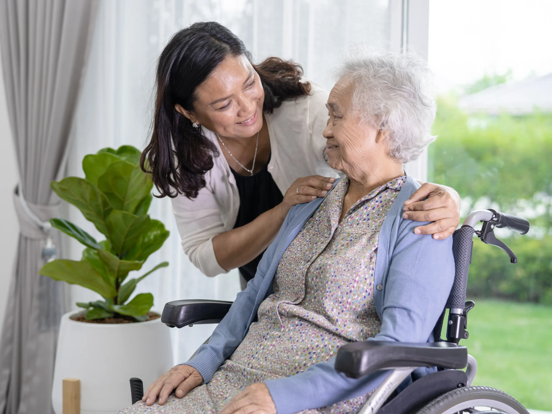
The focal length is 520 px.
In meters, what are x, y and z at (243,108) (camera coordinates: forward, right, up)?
(1.54, -0.10, 0.29)

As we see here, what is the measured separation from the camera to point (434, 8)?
83.9 inches

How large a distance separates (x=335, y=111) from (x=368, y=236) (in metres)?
0.35

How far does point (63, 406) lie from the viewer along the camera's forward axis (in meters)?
1.96

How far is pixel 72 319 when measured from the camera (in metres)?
2.10

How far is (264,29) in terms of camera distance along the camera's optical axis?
232 cm

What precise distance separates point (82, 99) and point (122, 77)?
10.5 inches

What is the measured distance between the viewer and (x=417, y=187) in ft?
4.50

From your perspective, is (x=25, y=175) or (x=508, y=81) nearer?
(x=508, y=81)

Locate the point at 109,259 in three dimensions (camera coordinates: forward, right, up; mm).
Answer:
(2018, -646, -204)

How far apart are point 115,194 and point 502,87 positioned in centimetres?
167

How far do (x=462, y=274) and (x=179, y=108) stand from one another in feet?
3.16

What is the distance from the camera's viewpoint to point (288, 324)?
1.32 metres

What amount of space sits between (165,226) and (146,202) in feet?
1.35

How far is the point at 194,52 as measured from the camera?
149 centimetres

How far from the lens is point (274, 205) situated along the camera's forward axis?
73.6 inches

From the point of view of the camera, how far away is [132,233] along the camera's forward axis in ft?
6.82

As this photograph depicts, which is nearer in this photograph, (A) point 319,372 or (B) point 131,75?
(A) point 319,372

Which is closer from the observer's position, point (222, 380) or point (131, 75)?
point (222, 380)

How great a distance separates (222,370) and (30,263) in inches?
64.0

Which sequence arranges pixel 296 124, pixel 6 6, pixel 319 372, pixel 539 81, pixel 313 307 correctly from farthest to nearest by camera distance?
pixel 6 6, pixel 539 81, pixel 296 124, pixel 313 307, pixel 319 372

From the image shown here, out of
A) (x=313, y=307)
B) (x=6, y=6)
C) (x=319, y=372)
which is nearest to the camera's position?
(x=319, y=372)

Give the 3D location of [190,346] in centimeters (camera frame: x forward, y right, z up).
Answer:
(254, -42, -68)
